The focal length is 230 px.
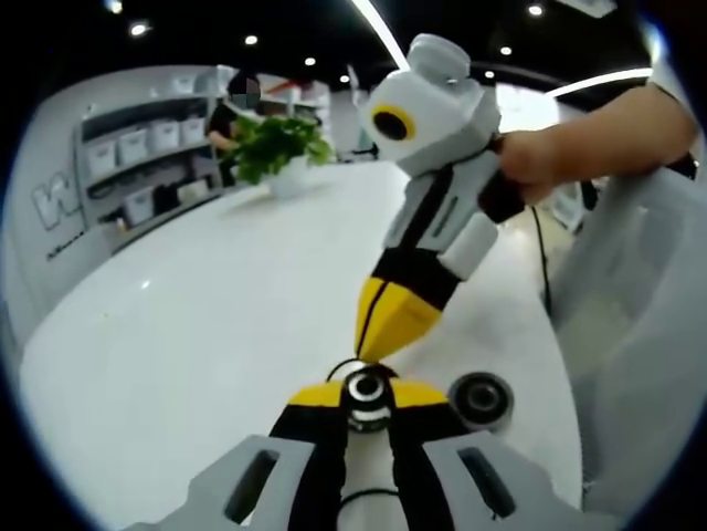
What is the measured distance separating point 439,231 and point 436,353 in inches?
3.82

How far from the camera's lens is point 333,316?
0.21 m

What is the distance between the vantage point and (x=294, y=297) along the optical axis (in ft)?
0.78

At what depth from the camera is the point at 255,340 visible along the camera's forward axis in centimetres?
18.6

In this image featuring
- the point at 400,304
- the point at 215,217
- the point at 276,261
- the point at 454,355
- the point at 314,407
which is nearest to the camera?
the point at 314,407

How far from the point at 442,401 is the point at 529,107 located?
18.973ft

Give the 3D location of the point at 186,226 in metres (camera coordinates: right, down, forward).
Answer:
(-0.588, -0.153, 0.621)

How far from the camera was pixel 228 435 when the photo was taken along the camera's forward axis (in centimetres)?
10.7

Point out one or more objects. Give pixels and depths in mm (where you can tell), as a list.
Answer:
- thin black rubber ring [340, 365]
- small metal wheel [367, 387]: 123 mm

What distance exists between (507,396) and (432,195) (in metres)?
0.13

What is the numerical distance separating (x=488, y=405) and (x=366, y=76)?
18.817 ft

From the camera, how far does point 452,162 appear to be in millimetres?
124

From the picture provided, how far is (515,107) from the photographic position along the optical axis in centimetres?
321.2

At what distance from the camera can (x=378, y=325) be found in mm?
117

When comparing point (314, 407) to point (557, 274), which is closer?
point (314, 407)

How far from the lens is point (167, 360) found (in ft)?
0.52

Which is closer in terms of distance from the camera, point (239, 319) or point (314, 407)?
point (314, 407)

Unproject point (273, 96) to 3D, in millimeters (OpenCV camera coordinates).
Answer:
(-1289, -2582, 2581)
